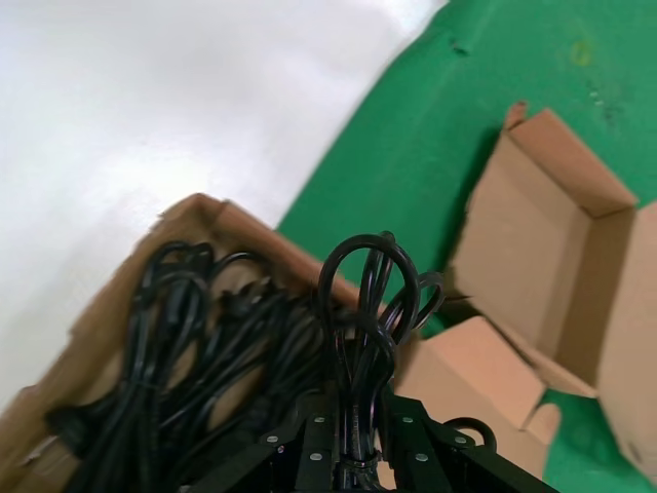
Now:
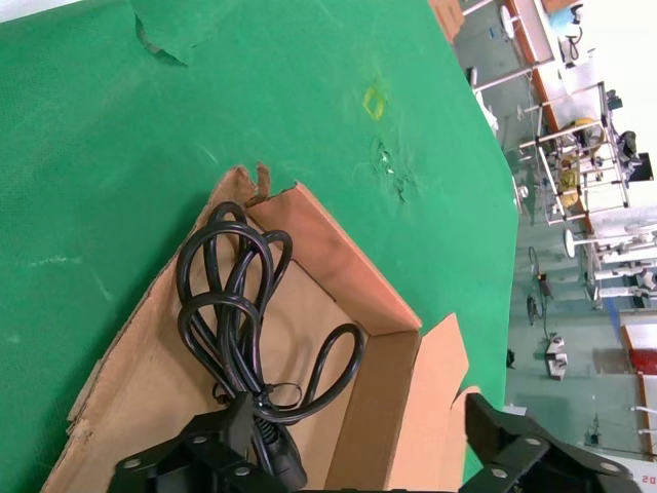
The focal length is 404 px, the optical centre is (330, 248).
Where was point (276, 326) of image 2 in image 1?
[531, 202]
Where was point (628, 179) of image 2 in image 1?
out of view
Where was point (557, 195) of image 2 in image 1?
out of view
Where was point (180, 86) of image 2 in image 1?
[467, 68]
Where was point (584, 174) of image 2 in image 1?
out of view
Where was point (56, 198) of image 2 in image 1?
[429, 130]
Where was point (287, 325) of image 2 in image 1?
[537, 202]
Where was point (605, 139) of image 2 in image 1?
out of view
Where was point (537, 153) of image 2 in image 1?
out of view
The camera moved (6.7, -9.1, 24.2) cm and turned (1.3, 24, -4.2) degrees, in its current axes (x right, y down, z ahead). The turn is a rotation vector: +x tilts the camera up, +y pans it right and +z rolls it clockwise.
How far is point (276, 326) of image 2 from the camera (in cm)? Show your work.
Match in image 1: (531, 202)
Lens distortion: small
Corrected for the turn = (531, 202) rotated by (-1.3, -24, 4.2) degrees = (349, 223)
Shift in y = 223 - 326 = -103 px
Pixels from centre = 223 - 248 = -25 px
Depth = (focal length * move down - pixels from centre * move ahead) / shift = (404 * (-9.1) - (-25) * 24.2) / (-103) = (-3676.4 - (-605)) / (-103) = -3071.4 / (-103) = 29.8 cm
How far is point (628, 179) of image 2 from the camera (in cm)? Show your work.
Match in image 1: out of view, so can't triangulate
Depth: about 369.6 cm
